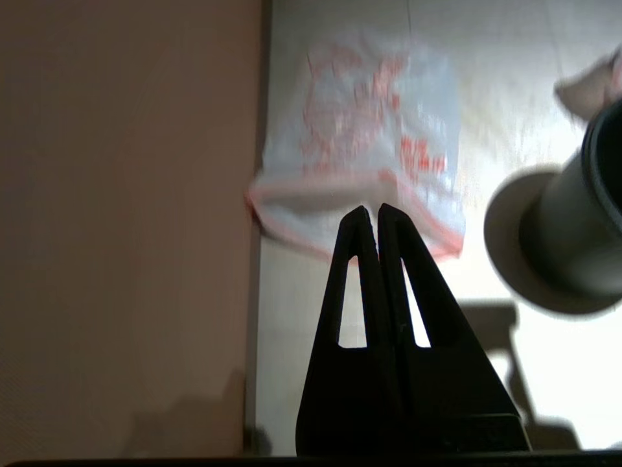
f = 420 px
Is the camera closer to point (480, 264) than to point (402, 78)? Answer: yep
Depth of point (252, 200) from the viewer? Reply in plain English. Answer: Point (252, 200) sits 697 mm from the camera.
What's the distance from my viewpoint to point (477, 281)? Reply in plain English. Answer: The z-distance from the camera to point (477, 281) is 715 mm.
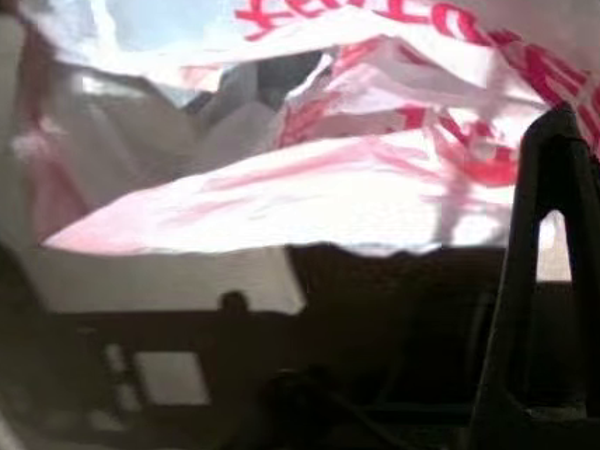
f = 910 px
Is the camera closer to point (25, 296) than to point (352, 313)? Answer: nope
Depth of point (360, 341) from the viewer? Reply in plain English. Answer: Point (360, 341) sits 852 mm from the camera.
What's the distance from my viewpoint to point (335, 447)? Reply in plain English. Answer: The z-distance from the camera to point (335, 447) is 607 mm.
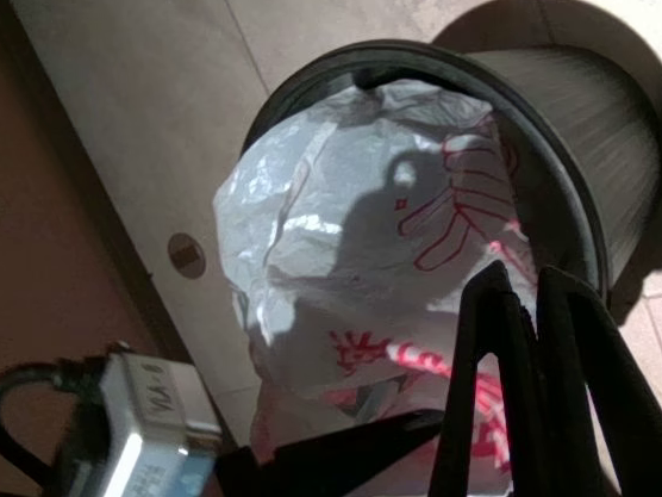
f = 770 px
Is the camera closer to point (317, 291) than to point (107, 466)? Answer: nope
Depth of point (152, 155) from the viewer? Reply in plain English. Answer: Point (152, 155) sits 948 mm from the camera.
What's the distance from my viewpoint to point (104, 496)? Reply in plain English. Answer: The z-distance from the camera to point (104, 496) is 228 mm.
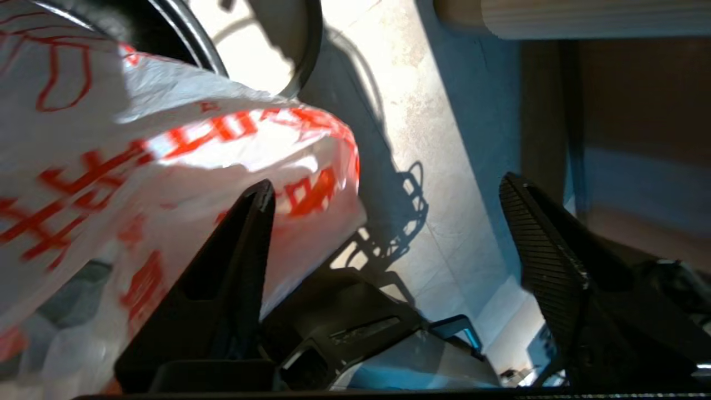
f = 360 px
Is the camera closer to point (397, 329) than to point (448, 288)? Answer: yep
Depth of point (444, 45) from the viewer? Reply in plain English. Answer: Point (444, 45) sits 721 mm from the camera.
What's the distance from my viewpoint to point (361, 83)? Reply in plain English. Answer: The z-distance from the camera to point (361, 83) is 636 mm.
